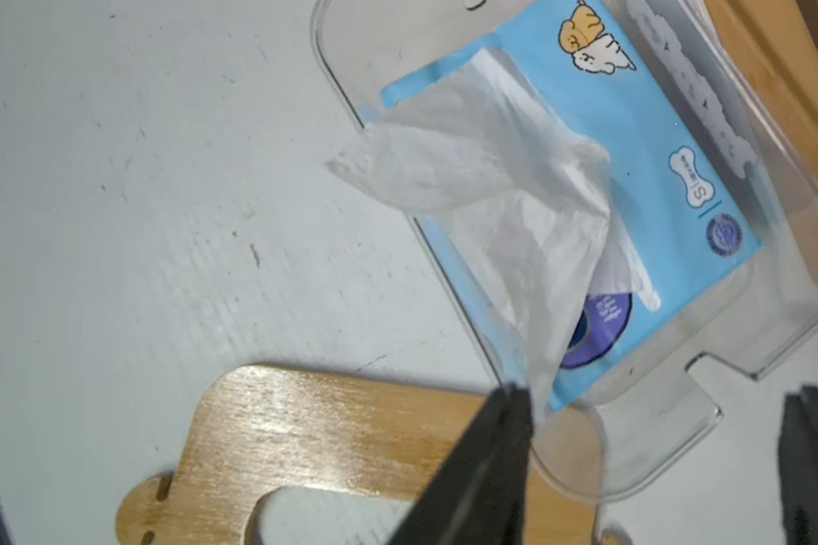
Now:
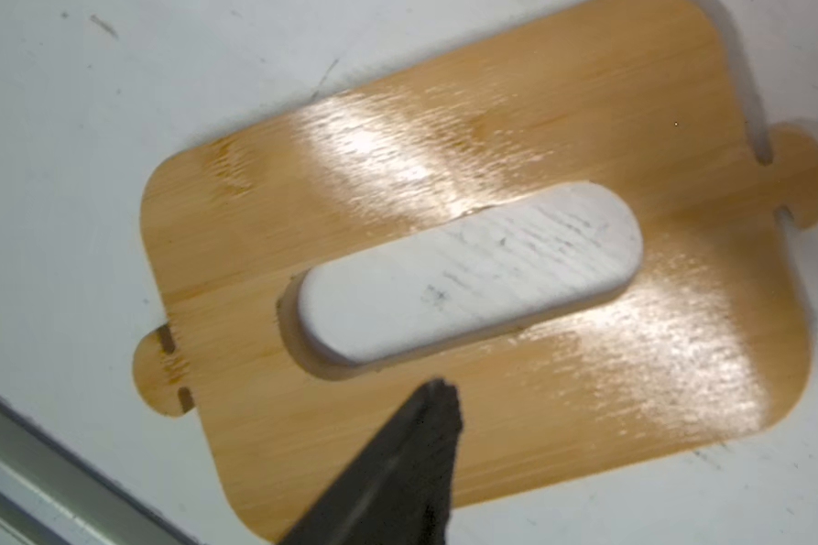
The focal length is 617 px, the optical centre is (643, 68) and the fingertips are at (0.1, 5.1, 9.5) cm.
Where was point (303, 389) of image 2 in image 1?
out of view
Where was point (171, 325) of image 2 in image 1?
[174, 480]
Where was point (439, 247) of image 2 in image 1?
[378, 511]
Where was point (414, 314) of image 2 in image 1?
out of view
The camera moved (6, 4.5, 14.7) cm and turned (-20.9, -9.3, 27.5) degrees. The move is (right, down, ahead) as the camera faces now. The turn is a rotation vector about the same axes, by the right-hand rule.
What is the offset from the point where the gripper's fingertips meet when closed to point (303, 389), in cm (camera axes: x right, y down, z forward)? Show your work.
Same point in image 1: out of view, so can't triangulate
Estimated depth: about 17.4 cm
Right of the camera: about -9.6 cm
Down from the camera: about 8.5 cm
From the fingertips = (right, down, depth) - fingertips = (-9.6, 8.5, 17.4) - (0.1, 5.1, 9.5) = (-9.7, 3.4, 7.9) cm
Would closing now pinch that exact spot? no
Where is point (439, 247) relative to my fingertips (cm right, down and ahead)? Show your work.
Same point in image 1: (378, 511)
Lens distortion: small, but non-square pixels can throw off triangulation
Estimated depth: about 17.2 cm
Right of the camera: about -5.7 cm
Down from the camera: about 4.7 cm
From the fingertips = (right, down, depth) - fingertips = (-5.7, 4.7, 17.2) - (0.1, 5.1, 9.5) = (-5.8, -0.4, 7.7) cm
Would closing now pinch that exact spot? no
